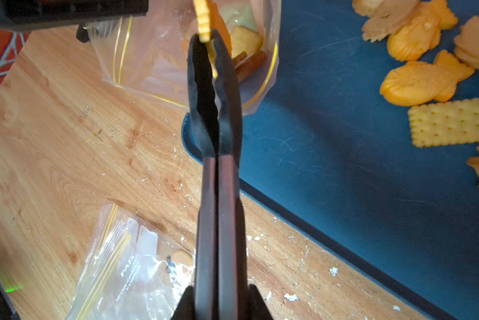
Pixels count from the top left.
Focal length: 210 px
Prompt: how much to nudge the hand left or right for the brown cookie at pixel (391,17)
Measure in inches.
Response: 5.7 in right, approximately.

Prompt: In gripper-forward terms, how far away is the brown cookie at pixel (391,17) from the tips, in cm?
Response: Around 15.7 cm forward.

